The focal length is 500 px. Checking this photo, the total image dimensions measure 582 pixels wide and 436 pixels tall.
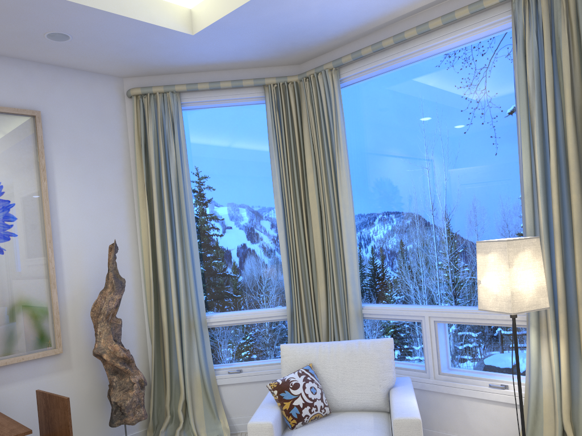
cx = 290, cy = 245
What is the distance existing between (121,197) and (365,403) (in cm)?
206

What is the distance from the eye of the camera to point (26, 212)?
116 inches

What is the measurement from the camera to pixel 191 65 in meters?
3.32

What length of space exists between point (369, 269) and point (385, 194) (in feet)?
1.66

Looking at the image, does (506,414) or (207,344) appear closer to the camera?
(506,414)

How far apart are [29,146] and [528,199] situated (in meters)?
2.77

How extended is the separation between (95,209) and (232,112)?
115 centimetres

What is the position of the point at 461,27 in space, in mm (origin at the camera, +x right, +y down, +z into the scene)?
(903, -1151, 2661)

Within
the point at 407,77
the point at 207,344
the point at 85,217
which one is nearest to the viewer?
the point at 407,77

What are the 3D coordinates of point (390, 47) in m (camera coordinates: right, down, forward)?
(0.59, -1.17, 2.98)

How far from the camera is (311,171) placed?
11.2 feet

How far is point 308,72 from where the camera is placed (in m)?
3.33

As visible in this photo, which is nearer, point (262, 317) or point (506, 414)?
point (506, 414)

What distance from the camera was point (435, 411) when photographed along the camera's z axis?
115 inches

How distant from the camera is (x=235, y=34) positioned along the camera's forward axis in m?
2.91

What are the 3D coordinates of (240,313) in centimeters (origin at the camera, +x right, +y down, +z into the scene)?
(-35, 47, 351)

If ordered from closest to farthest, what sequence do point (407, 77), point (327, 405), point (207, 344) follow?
1. point (327, 405)
2. point (407, 77)
3. point (207, 344)

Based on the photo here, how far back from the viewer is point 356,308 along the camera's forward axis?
10.6 feet

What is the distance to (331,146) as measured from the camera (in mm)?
3283

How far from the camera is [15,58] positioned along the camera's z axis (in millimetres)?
2962

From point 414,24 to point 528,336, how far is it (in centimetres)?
182

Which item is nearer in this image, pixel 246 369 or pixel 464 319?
pixel 464 319

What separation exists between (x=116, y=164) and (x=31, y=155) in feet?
1.77
